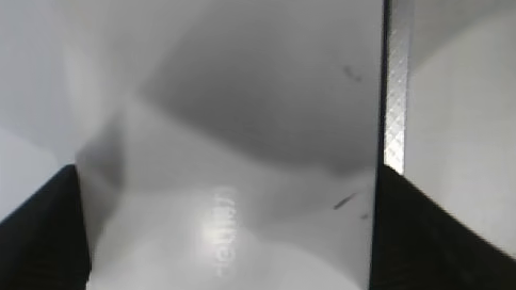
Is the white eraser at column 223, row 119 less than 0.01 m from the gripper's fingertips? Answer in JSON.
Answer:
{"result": false}
